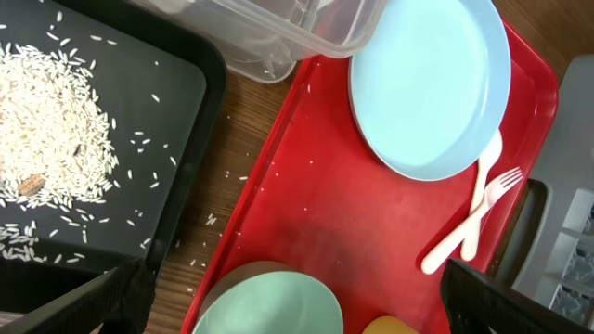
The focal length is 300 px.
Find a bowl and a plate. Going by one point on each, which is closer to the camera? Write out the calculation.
Bowl: pixel (266, 300), depth: about 25.8 cm
Plate: pixel (430, 78), depth: about 28.9 cm
Compare the depths: 25.8 < 28.9
Closer to the camera: bowl
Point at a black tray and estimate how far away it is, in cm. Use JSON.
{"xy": [187, 80], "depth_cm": 21.5}
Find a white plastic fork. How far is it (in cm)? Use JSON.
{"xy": [497, 186], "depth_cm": 33.5}
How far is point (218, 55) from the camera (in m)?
0.182
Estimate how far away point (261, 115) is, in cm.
24.0
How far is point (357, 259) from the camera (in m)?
0.292
